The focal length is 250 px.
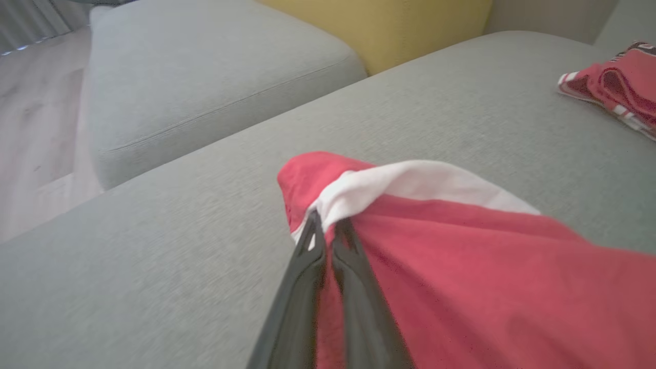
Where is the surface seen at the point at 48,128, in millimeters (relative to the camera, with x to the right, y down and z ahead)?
(-1303, -315, 1095)

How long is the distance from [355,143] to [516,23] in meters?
0.62

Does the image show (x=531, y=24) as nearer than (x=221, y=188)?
No

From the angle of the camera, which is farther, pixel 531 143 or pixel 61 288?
pixel 531 143

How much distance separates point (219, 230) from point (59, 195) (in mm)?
1014

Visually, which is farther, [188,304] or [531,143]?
[531,143]

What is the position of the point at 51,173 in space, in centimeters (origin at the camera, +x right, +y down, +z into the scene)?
(-103.0, -8.1, 87.9)

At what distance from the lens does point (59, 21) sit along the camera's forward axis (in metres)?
2.17

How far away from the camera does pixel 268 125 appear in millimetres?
312

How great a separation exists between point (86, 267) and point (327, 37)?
0.59 m

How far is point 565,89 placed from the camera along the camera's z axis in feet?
0.93

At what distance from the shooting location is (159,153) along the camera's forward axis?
1.307ft

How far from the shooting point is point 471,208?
0.456 feet

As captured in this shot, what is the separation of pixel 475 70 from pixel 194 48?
53.2cm

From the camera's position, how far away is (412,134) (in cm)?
25.9

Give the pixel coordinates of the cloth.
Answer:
(462, 256)

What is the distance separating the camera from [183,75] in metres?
0.45

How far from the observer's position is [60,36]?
7.148ft
